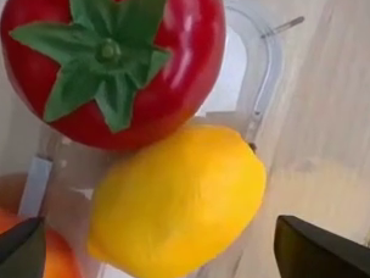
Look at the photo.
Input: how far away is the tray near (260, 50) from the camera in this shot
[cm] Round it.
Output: Measured from the camera, the tray near (260, 50) is 18 cm away.
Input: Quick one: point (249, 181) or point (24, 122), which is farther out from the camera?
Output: Between point (24, 122) and point (249, 181), the one lying at greater depth is point (24, 122).
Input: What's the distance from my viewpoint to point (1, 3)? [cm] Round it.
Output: The depth of point (1, 3) is 16 cm.
